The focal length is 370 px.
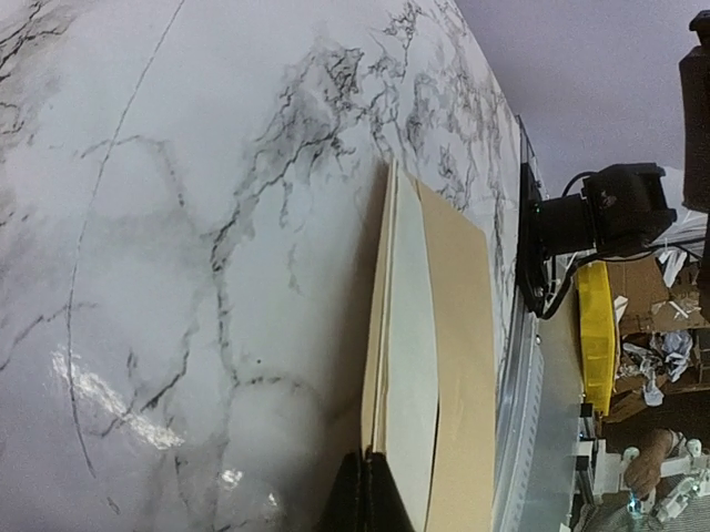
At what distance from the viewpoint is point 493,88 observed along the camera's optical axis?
37.6 cm

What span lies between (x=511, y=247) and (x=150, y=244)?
287 mm

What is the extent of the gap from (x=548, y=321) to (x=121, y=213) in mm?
437

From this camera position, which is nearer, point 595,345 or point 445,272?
point 445,272

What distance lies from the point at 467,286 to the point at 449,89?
0.16 m

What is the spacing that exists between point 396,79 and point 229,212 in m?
0.14

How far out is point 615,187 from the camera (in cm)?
29.5

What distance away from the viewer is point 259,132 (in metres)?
0.11

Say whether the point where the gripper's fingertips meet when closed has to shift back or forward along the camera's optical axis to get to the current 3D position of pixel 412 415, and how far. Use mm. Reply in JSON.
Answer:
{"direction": "forward", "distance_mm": 45}

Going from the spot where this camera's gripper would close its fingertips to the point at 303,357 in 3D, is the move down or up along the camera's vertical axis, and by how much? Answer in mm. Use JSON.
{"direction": "up", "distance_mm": 28}

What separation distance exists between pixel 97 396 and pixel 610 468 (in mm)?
1073

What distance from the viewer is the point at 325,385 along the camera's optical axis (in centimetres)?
11.4

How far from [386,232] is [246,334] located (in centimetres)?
7.2

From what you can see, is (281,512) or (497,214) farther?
(497,214)

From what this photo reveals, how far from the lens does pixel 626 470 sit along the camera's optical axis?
0.71m

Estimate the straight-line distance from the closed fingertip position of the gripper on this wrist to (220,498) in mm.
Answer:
40

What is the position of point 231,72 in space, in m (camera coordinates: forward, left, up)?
(0.101, 0.041, 0.063)

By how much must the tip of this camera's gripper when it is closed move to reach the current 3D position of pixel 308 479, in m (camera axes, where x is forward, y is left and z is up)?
(0.008, 0.017, -0.009)

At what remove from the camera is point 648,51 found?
343mm

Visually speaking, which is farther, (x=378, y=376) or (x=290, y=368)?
(x=378, y=376)

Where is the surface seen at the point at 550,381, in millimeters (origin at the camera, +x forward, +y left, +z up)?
(386, -219, -125)

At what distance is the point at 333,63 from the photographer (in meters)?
0.14

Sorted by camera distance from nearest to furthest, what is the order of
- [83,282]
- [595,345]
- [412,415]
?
[83,282]
[412,415]
[595,345]

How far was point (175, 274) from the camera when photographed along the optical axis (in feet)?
0.27

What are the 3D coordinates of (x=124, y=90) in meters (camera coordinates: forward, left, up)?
(0.073, 0.059, 0.046)

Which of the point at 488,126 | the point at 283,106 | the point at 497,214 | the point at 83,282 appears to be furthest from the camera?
the point at 488,126

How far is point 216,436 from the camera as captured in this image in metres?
0.08
